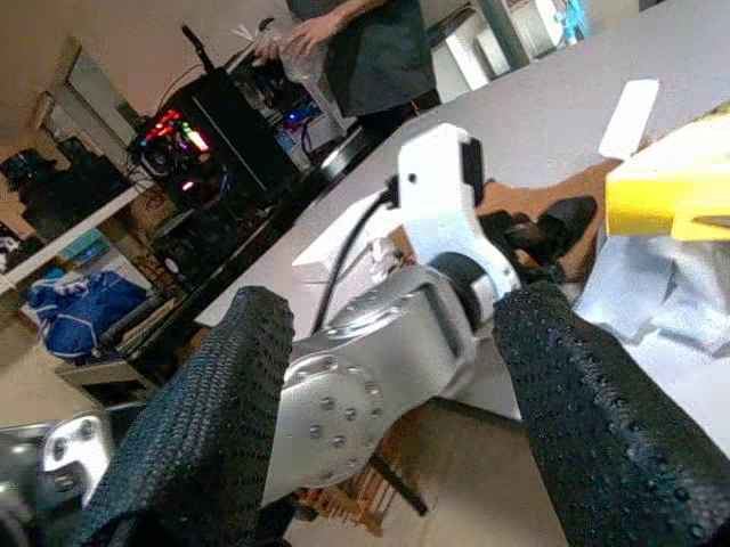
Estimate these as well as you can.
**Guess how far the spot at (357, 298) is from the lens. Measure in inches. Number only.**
10

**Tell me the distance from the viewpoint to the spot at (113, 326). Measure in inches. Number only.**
44

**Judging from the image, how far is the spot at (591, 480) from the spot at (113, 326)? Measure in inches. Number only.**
49

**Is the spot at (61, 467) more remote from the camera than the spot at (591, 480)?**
Yes.

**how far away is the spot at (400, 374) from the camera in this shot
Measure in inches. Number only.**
8

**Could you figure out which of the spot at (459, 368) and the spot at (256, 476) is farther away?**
spot at (459, 368)

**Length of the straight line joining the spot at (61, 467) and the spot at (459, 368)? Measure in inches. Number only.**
7

